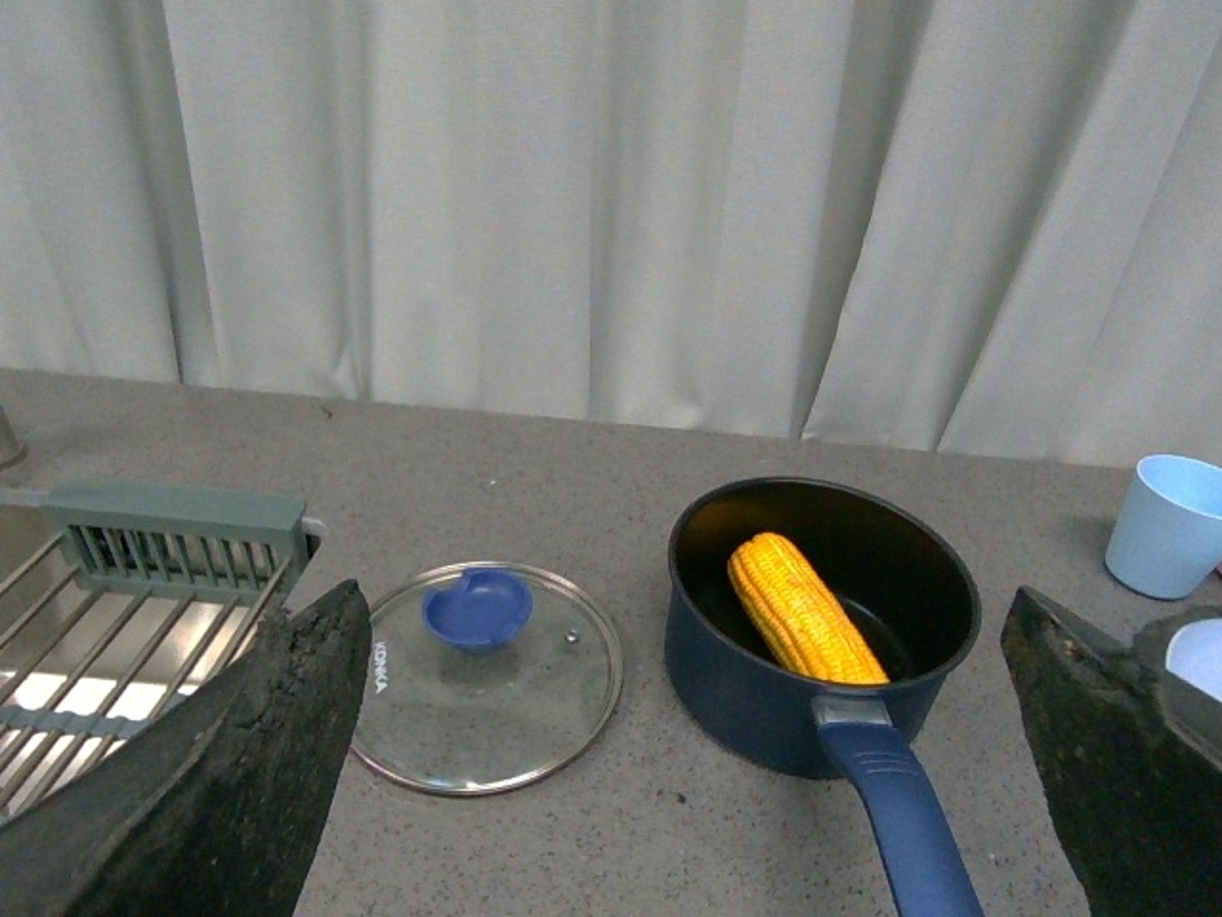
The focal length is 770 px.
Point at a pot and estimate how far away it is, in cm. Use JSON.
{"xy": [898, 577], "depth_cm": 47.6}
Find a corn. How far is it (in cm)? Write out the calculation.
Location: (812, 639)
Opposite edges: (768, 645), (836, 599)
Size in the image = √((836 − 768)² + (645 − 599)²) = 82 px
Physical size ≈ 4.7 cm
Distance = focal length × physical size ÷ size in the image = 770 × 4.7 ÷ 82 = 44.1 cm
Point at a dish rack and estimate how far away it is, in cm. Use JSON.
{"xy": [146, 591], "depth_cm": 58.5}
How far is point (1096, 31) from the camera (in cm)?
51.7
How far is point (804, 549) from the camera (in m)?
0.507
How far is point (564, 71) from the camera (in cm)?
54.6
